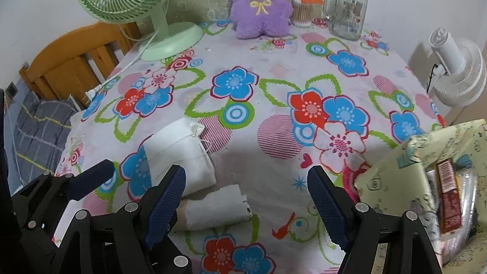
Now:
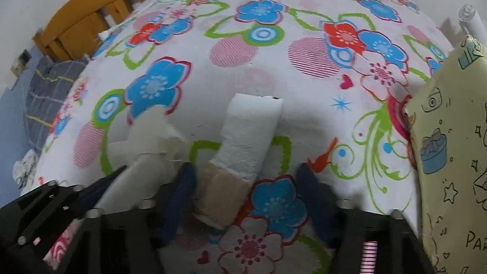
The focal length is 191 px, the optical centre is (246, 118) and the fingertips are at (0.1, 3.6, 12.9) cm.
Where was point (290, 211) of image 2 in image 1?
[260, 266]
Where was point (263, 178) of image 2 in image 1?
[239, 245]
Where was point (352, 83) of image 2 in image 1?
[311, 161]
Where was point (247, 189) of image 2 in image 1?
[229, 252]
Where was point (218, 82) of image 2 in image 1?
[200, 167]
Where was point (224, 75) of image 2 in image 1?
[204, 161]
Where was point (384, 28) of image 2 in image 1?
[349, 88]
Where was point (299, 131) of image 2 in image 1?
[265, 208]
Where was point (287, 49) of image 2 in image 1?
[256, 131]
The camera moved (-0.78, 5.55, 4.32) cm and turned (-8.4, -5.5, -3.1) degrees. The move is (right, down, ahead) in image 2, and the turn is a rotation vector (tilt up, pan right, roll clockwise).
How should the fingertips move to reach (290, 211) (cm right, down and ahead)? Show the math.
In image 1: (260, 266)
Lens distortion: too large to triangulate
Depth by eye ≈ 10.9 cm
Right of the camera ≈ 2.8 cm
Down from the camera ≈ 5.9 cm
From the fingertips = (right, down, depth) - fingertips = (2.8, 5.9, 10.9) - (0.1, 3.6, 12.9) = (2.7, 2.3, -2.0) cm
Between the fingers? maybe
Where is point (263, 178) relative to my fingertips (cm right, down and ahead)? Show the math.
In image 1: (239, 245)
Lens distortion: too large to triangulate
Depth by eye ≈ 12.3 cm
Right of the camera ≈ 1.2 cm
Down from the camera ≈ 4.0 cm
From the fingertips = (right, down, depth) - fingertips = (1.2, 4.0, 12.3) - (0.1, 3.6, 12.9) = (1.1, 0.4, -0.6) cm
Between the fingers? yes
